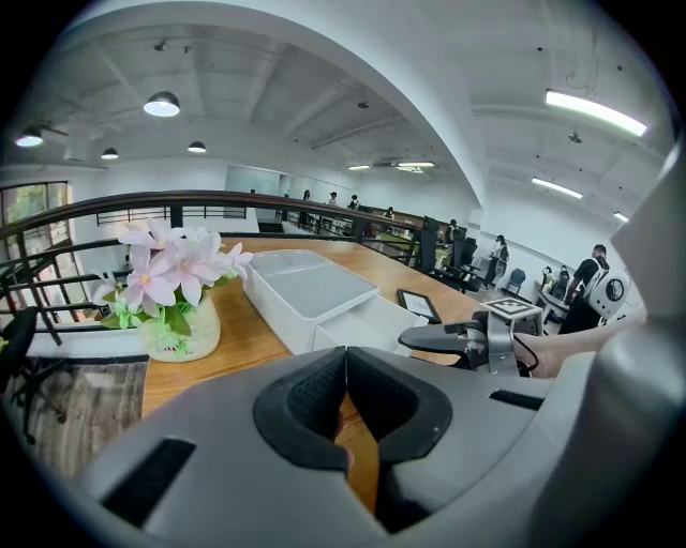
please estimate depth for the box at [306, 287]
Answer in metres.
Roughly 0.28 m.
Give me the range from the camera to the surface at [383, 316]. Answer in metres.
Roughly 0.31 m from the viewpoint.
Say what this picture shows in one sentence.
A fisheye view shows a gripper at a wooden table with a potted bunch of pink flowers and a white drawer unit, in a bright, open office-like space.
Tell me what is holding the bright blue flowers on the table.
The flowers are pale pink rather than bright blue, and they are in a pale, rounded pot.
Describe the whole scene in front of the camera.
A gray gripper with black fingertips is held over a wooden table that has a pale pot of pink flowers and a white box with an open drawer on it. A second gripper-like device reaches in from the right, near a dark-framed tablet-like object. Behind a dark railing is a large white room with ceiling lights, office chairs and several people.
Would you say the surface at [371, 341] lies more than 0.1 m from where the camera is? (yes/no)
yes
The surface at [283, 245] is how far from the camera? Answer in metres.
About 0.75 m.
